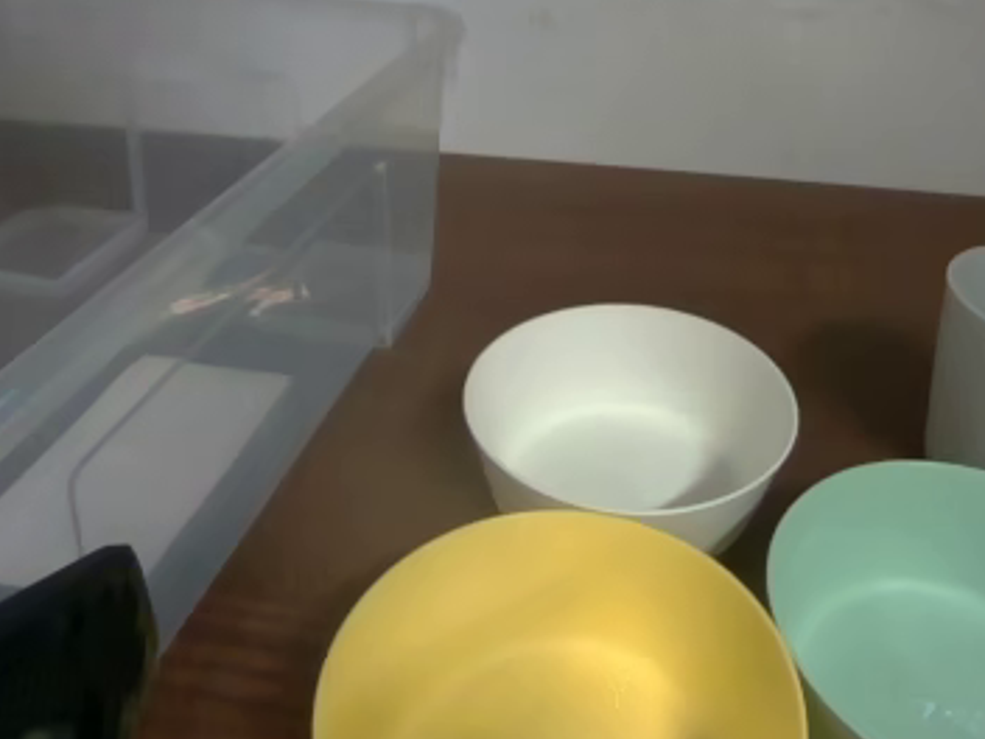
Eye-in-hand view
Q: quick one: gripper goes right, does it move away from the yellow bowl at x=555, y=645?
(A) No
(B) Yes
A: (B) Yes
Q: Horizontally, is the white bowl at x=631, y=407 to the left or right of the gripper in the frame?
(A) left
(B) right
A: (B) right
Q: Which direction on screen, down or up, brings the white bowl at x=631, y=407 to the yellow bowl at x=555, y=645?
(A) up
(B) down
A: (B) down
